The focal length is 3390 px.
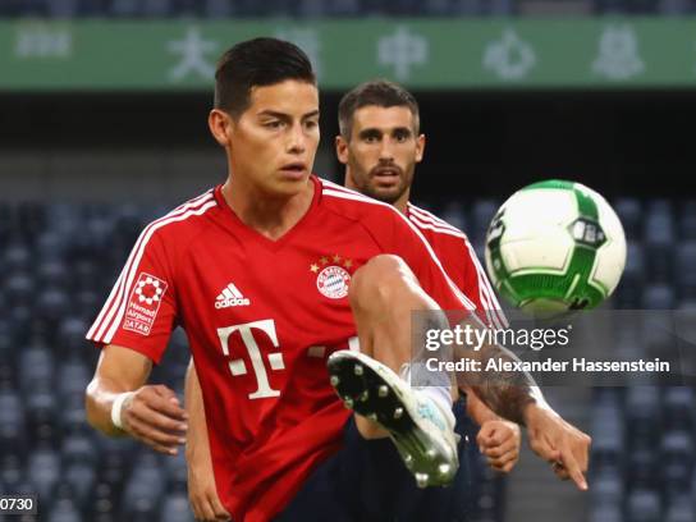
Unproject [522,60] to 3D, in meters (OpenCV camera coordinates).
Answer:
(1.11, -1.27, 21.55)

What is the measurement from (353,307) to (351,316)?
83 centimetres

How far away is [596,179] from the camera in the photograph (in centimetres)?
2449

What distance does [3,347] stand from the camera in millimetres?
20855

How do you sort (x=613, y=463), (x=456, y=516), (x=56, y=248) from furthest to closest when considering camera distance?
1. (x=56, y=248)
2. (x=613, y=463)
3. (x=456, y=516)

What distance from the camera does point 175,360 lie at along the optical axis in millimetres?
20373

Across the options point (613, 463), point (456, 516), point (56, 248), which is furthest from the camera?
point (56, 248)

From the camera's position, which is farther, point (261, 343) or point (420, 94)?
point (420, 94)

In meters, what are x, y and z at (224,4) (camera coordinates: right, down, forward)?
(-0.83, -1.73, 22.80)

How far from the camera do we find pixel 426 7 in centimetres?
2241

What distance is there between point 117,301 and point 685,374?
6623 mm

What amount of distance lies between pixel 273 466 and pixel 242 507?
0.23 m

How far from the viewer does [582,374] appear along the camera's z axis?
17800 millimetres

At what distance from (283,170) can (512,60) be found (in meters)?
12.1

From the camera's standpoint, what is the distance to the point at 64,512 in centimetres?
1854

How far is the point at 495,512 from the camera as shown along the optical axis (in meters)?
18.8

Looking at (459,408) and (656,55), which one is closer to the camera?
(459,408)

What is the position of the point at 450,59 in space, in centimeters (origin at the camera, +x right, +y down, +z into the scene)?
(66, -129, 2163)

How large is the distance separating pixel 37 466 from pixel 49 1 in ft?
15.1

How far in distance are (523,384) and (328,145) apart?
15.0 metres

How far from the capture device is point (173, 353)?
67.0ft

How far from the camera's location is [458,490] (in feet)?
29.9

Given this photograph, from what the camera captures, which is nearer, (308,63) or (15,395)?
(308,63)
